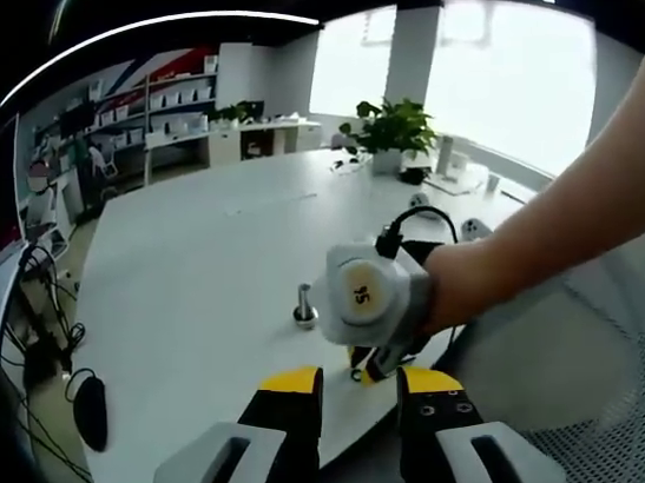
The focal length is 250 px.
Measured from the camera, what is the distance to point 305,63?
391.0 centimetres

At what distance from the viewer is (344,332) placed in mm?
164

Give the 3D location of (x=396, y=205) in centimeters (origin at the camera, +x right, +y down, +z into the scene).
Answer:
(23.5, -11.7, 76.9)

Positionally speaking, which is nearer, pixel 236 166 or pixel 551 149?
pixel 236 166

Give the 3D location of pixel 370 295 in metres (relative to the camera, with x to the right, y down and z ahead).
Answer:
(0.028, 0.031, 0.140)

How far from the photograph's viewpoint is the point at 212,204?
0.738 meters

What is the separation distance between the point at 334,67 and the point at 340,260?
449.0cm

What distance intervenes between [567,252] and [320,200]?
2.275 feet

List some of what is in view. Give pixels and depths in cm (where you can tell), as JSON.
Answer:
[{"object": "threaded stud", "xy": [304, 305]}, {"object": "table", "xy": [186, 277], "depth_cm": 44.2}]

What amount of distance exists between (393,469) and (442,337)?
0.219 metres

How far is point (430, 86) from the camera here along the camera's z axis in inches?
88.51

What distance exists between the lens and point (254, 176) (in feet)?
3.227

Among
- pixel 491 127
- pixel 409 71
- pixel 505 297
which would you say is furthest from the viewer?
pixel 409 71

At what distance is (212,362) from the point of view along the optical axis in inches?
11.55

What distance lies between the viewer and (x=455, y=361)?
28.7cm

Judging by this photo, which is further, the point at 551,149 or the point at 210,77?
the point at 210,77

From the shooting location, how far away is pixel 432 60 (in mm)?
2020

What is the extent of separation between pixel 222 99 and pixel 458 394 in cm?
581.1
